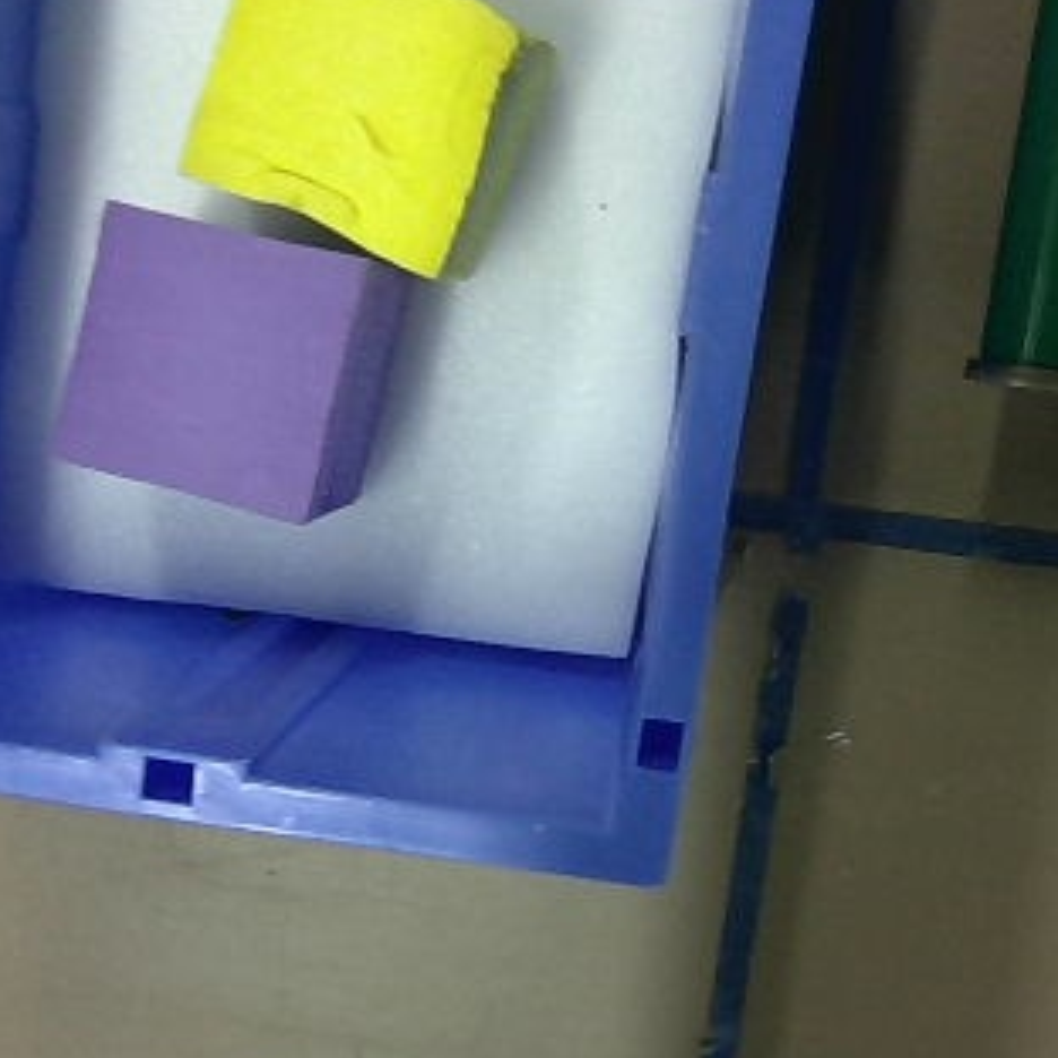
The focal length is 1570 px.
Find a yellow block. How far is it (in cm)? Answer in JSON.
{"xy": [350, 93], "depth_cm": 33.3}
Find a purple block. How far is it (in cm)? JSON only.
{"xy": [225, 361], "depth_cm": 34.9}
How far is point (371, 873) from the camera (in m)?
0.45
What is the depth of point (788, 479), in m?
0.43
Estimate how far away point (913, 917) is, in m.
0.45
